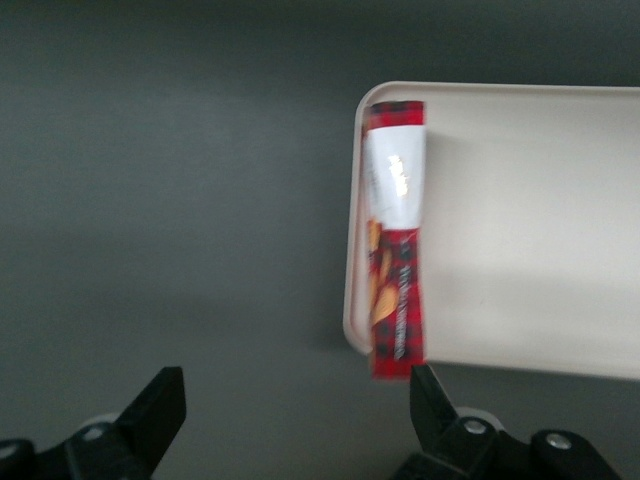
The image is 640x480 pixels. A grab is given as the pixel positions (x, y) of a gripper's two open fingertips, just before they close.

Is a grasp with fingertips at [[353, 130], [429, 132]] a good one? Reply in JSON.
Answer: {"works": false, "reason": "off_balance"}

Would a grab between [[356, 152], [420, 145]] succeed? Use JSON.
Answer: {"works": false, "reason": "off_balance"}

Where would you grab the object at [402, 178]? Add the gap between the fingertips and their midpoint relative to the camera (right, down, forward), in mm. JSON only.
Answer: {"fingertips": [[356, 242], [429, 240]], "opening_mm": 58, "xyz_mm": [56, -3, 311]}

